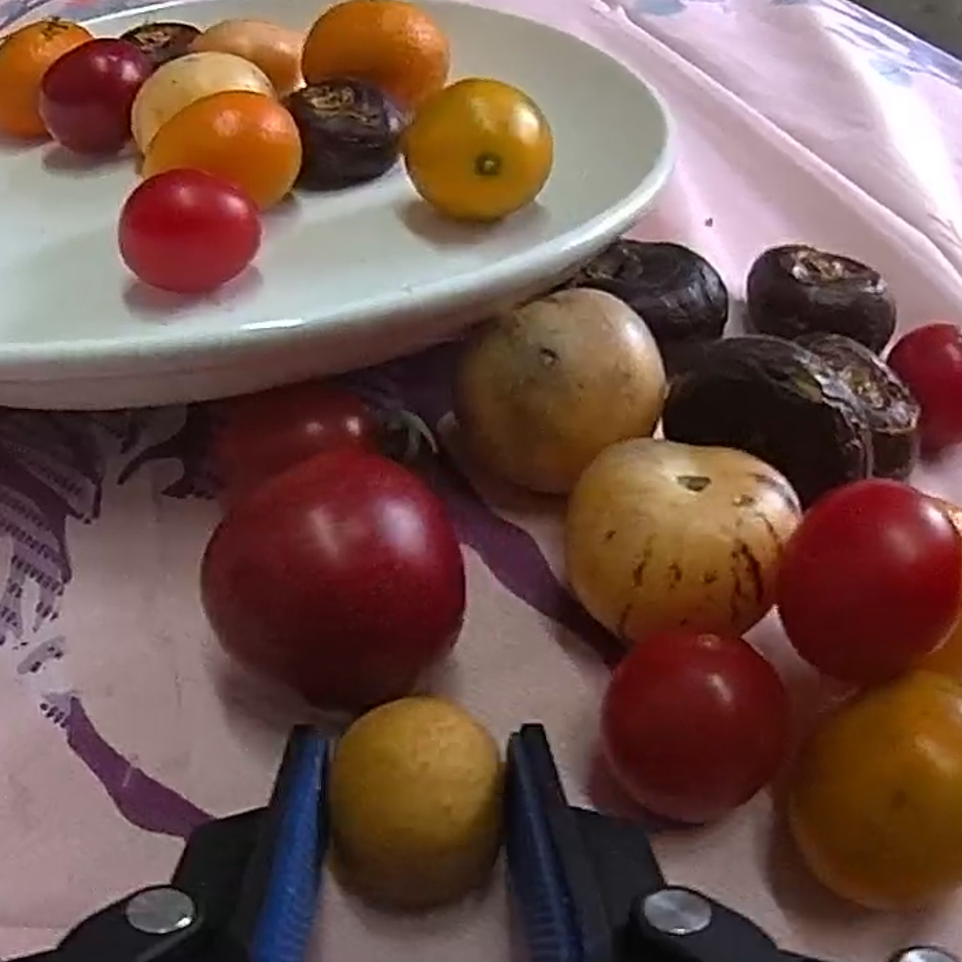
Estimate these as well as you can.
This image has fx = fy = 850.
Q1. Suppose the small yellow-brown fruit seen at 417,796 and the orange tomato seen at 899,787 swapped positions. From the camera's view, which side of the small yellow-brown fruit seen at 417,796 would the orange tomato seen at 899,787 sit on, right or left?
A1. Left

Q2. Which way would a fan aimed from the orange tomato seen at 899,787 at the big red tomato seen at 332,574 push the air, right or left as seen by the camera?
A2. Left

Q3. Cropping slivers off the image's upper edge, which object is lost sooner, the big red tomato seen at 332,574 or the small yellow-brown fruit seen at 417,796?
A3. The big red tomato

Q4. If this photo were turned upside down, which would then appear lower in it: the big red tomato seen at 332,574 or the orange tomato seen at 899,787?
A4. The big red tomato

